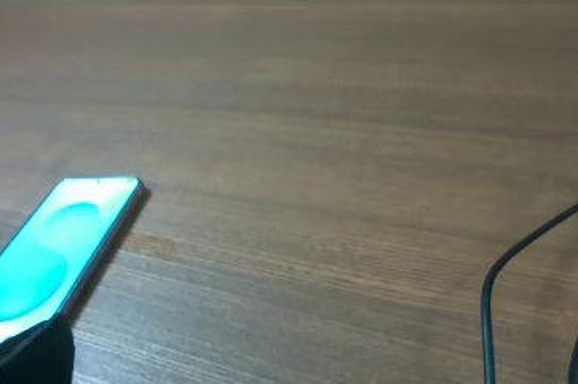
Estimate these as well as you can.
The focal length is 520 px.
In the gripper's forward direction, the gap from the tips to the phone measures 165 millimeters.
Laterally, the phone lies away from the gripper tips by 168 millimeters to the left.
